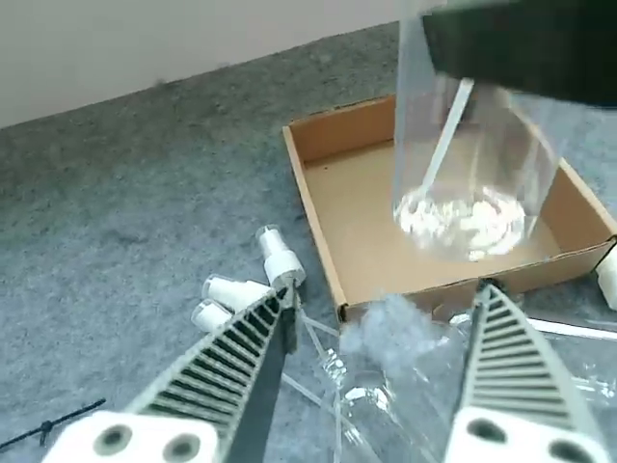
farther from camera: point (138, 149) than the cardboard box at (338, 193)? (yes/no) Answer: Yes
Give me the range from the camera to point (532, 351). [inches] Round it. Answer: Approx. 4 in
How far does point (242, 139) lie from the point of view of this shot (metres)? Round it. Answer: Approx. 0.37 m
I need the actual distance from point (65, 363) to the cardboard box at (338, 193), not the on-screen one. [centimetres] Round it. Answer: Approx. 21 cm
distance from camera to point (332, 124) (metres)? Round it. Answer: Approx. 0.31 m
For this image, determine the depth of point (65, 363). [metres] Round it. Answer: Approx. 0.27 m
